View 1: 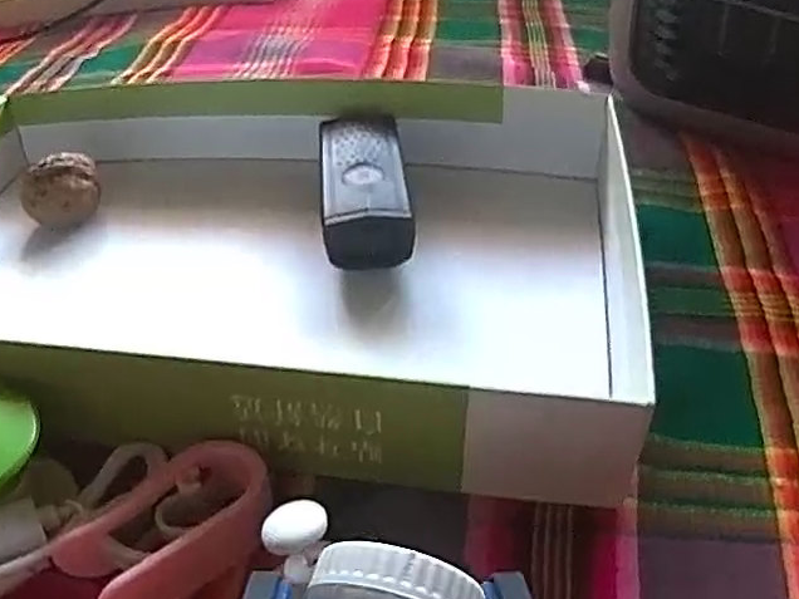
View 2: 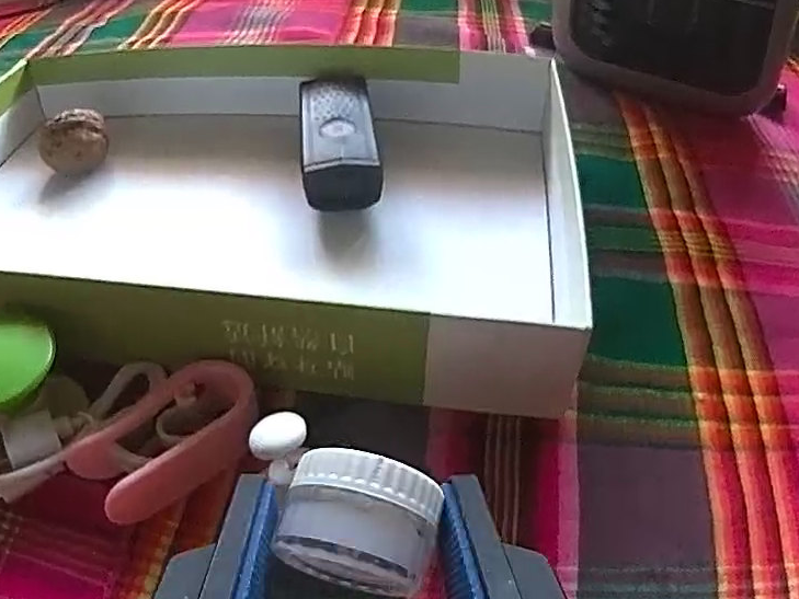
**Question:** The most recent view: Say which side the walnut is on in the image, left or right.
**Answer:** Left

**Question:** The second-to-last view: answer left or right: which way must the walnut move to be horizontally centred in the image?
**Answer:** Right

